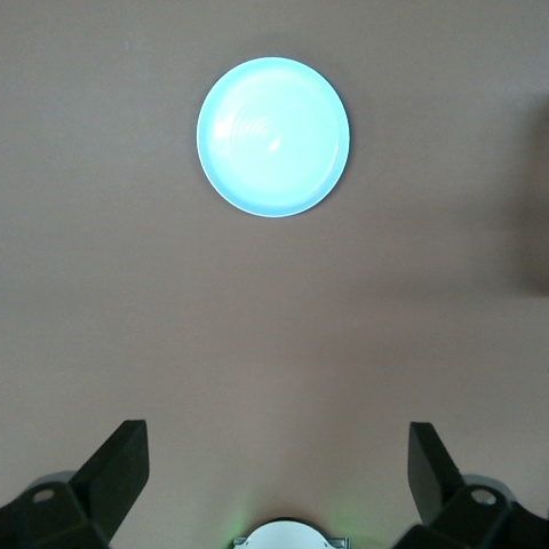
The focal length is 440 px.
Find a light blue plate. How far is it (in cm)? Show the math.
Position in the image: (272, 120)
Edge pixels: (273, 57), (273, 216)
Size in the image = 216 - 57 = 159 px
Real size: about 18.6 cm
Depth = focal length * real size / size in the image = 440 * 18.6 / 159 = 51.5 cm
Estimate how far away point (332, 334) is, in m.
0.616
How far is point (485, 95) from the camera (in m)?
0.529
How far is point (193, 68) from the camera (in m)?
0.532
